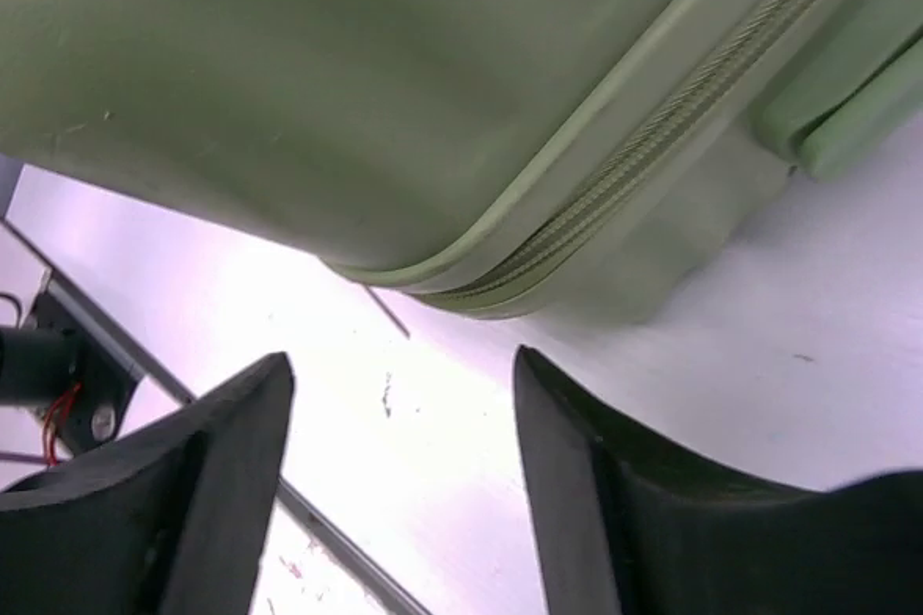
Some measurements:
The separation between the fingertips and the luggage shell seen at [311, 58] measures 8 cm.
